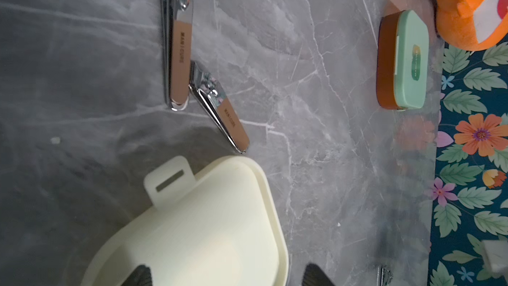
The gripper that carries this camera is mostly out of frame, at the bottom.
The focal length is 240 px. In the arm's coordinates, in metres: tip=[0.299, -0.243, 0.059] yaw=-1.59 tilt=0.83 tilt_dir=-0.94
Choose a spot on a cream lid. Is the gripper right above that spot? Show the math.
Cream lid: at (197, 221)
Where the gripper would land: (187, 247)
Error right in the image ≈ 0.007 m
Error up in the image ≈ 0.010 m
Image right, in the arm's axes = (cos(yaw), sin(yaw)) = (cos(-1.59), sin(-1.59)) = (-0.019, -1.000)
Image up, in the arm's axes = (-sin(yaw), cos(yaw)) = (1.000, -0.019)
Move = error right × image right + error up × image up = 0.007 × (-0.019, -1.000) + 0.010 × (1.000, -0.019) = (0.010, -0.007) m
Target = tip + move = (0.299, -0.243) + (0.010, -0.007) = (0.309, -0.250) m
Distance to move = √(0.010² + (-0.007)²) = 0.012 m
Lined up (within 0.02 m)? 0.012 < 0.02, so yes
